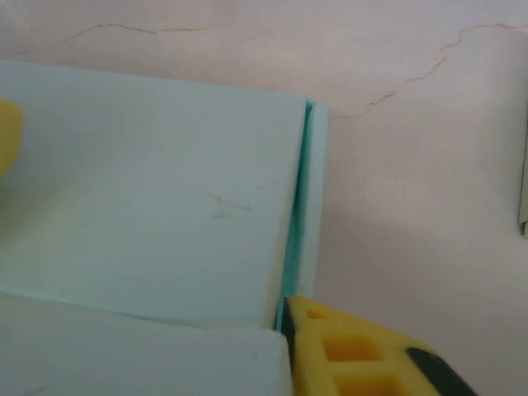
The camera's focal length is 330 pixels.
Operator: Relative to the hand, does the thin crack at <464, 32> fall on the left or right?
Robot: right
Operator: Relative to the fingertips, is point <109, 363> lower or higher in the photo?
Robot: lower
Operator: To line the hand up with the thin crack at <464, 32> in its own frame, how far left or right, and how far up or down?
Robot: right 12.4 centimetres, up 7.4 centimetres
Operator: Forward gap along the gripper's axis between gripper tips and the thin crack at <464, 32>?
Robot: approx. 15.8 centimetres
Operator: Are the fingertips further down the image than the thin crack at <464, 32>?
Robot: yes
